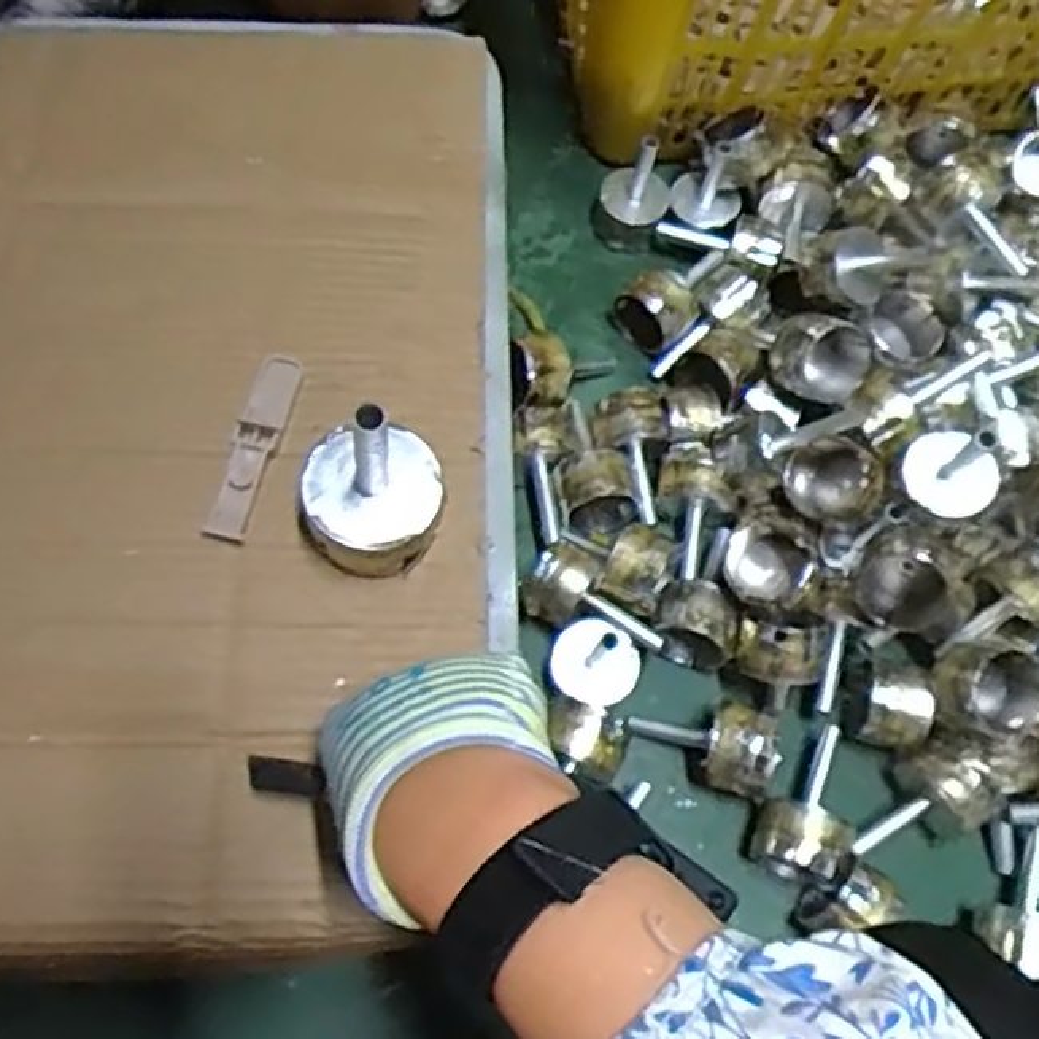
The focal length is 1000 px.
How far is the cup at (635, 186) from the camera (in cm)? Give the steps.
Edge pixels: (656, 140), (602, 241)
Physical size ≈ 10.3 cm
Size in pixels = √((656 − 602)² + (241 − 140)²) = 115 px
Depth = focal length × physical size ÷ size in pixels = 1000 × 10.3 ÷ 115 = 89.6 cm
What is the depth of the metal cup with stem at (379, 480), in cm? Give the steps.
Edge pixels: (370, 402), (370, 578)
Physical size ≈ 7.6 cm
Size in pixels = 578 − 402 = 176 px
Depth = focal length × physical size ÷ size in pixels = 1000 × 7.6 ÷ 176 = 43.2 cm
